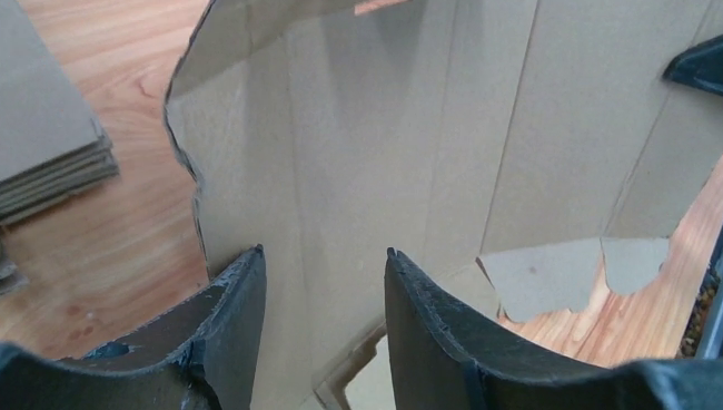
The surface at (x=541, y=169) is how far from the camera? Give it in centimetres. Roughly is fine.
approximately 28 centimetres
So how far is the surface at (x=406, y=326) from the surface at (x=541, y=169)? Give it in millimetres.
approximately 206 millimetres
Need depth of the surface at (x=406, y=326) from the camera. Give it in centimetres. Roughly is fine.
approximately 10 centimetres
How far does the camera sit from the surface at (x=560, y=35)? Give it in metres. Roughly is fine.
approximately 0.23 metres
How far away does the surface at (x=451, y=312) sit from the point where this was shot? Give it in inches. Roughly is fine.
approximately 4 inches
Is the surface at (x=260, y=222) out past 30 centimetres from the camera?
no
